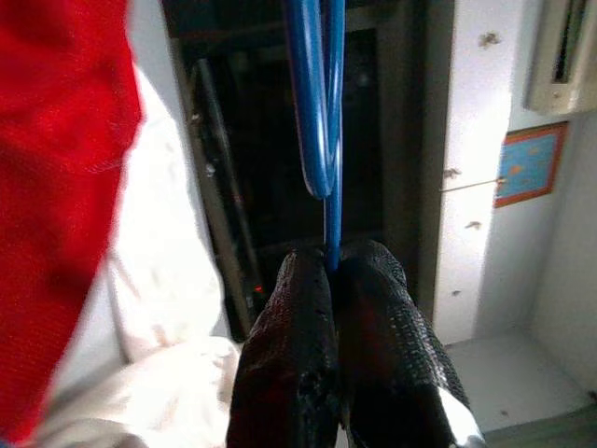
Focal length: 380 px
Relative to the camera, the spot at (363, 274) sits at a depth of 3.0 inches.
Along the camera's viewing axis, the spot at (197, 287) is 11.9 inches out.
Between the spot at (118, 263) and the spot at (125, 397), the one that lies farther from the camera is the spot at (118, 263).
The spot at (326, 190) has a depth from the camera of 2.9 inches.
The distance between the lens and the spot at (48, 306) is 5.6 inches.
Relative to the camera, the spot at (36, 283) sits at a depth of 5.5 inches.
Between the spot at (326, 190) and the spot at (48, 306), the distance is 5.1 inches.
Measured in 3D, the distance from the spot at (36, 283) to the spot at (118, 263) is 3.0 inches.
